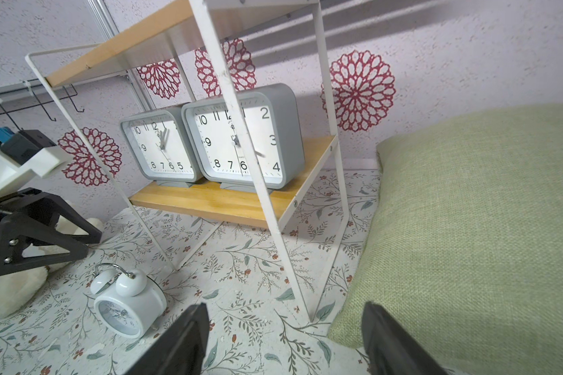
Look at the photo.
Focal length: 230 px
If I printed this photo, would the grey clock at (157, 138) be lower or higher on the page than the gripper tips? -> Higher
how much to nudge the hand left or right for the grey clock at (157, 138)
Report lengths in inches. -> Left 7.7 in
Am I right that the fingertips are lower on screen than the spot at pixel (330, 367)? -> No
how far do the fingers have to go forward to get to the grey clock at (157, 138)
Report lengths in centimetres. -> Approximately 27.4 cm
